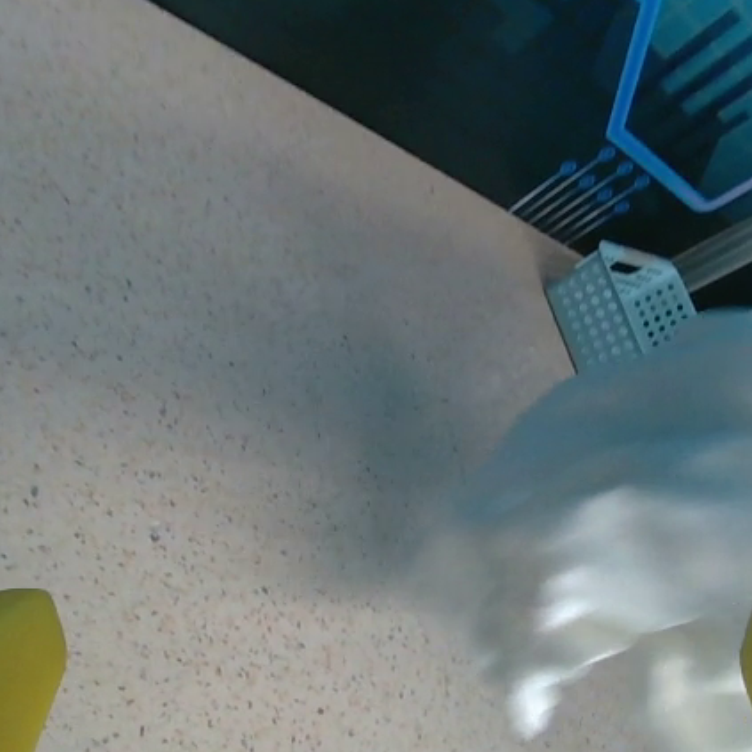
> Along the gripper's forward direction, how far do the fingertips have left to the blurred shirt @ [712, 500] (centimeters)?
That'd be 12.3 centimeters.
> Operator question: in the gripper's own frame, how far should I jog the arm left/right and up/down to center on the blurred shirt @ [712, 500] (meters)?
The gripper should go 0.105 meters to the right and 0.071 meters down.
